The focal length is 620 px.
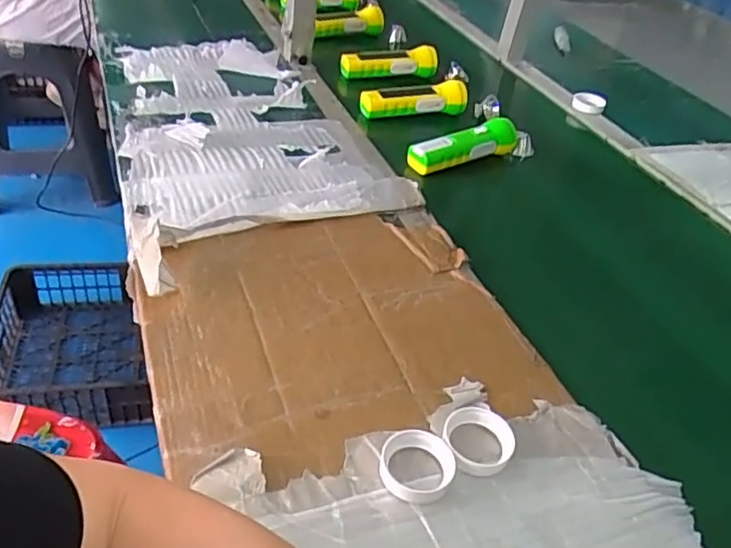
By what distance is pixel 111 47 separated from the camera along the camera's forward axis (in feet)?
2.571

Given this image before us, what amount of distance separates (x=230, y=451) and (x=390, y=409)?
0.132m

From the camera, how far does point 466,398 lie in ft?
1.693

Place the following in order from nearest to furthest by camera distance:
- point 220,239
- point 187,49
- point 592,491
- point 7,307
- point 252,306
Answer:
point 592,491, point 252,306, point 220,239, point 187,49, point 7,307

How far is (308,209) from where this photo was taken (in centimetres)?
65.7

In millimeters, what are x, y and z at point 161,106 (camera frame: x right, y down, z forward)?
(-245, -201, 746)

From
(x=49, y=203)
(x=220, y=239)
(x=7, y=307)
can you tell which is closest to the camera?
(x=220, y=239)

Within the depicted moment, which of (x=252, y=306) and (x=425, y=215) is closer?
(x=252, y=306)

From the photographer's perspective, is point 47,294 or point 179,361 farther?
point 47,294

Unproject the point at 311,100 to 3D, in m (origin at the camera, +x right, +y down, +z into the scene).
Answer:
(-0.070, -0.225, 0.807)

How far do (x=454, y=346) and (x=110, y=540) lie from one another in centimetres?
34.9

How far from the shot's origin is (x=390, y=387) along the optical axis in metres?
0.518

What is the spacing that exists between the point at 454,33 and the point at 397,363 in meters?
0.584

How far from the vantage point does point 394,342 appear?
1.840 ft

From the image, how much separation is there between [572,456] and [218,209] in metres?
0.401

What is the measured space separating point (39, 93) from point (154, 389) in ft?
3.892

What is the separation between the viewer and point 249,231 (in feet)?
2.072

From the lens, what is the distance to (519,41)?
1180mm

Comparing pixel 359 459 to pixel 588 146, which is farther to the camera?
pixel 588 146

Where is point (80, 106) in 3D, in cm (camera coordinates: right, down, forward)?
(-57.9, -34.0, 125.8)

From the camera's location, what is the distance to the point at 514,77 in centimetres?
98.8

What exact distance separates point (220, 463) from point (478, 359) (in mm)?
237

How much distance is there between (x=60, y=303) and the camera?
1351 millimetres
